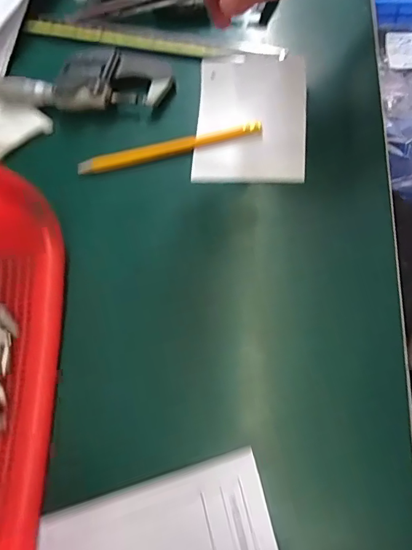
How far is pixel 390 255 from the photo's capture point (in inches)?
14.45

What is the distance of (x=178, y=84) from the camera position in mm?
384

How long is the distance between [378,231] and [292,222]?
2.98 inches

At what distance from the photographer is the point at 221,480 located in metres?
0.290

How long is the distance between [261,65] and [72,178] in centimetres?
18.2

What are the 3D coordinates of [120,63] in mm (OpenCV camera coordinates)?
(-69, -180, 376)

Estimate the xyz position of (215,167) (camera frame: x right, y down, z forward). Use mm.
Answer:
(10, -88, 352)

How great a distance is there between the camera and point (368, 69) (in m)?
0.356

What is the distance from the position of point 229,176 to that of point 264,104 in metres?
0.068

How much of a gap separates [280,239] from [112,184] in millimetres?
147

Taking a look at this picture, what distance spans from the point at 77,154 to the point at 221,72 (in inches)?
5.45

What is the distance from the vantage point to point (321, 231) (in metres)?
0.379

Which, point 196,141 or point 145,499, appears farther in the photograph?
point 196,141

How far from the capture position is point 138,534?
0.956 ft

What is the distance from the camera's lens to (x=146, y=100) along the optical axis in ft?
1.215

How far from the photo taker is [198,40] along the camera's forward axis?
38.3 cm

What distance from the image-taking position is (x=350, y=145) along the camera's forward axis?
1.155ft

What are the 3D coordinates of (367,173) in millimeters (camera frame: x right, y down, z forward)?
(138, -88, 353)

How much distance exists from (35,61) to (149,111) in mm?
134
